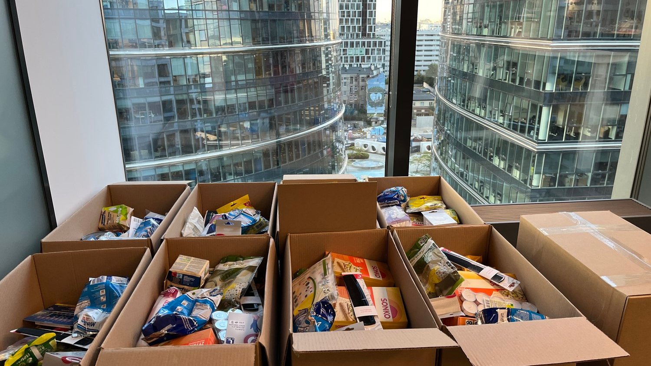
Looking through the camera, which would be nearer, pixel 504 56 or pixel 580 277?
pixel 580 277

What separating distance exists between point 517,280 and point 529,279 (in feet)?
0.20

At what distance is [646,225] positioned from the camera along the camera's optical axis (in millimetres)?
2234

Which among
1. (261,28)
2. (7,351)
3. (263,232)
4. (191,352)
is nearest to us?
(191,352)

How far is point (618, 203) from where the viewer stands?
7.98ft

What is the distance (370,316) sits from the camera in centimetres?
124

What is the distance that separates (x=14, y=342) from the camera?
4.12 ft

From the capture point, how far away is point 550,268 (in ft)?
4.56

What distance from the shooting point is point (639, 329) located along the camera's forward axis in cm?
110

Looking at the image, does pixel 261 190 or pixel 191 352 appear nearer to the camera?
pixel 191 352

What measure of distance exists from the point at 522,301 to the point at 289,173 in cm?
148

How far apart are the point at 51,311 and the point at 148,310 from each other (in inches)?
14.2

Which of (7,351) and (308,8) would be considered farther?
(308,8)

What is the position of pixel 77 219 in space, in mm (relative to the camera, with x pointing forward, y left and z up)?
(1679, 1008, -150)

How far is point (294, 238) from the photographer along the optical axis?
4.99ft

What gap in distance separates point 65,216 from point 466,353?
1578 millimetres

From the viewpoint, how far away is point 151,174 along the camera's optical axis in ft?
7.61

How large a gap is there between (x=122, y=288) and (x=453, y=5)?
2050 mm

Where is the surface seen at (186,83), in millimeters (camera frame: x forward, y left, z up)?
(2178, 732, 523)

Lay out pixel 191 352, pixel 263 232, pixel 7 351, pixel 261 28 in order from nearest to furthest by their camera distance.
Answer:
pixel 191 352 < pixel 7 351 < pixel 263 232 < pixel 261 28

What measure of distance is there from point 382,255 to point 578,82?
63.9 inches

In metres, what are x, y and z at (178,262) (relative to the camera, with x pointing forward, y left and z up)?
(1.45, 0.52, -0.28)

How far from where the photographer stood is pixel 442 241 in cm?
159
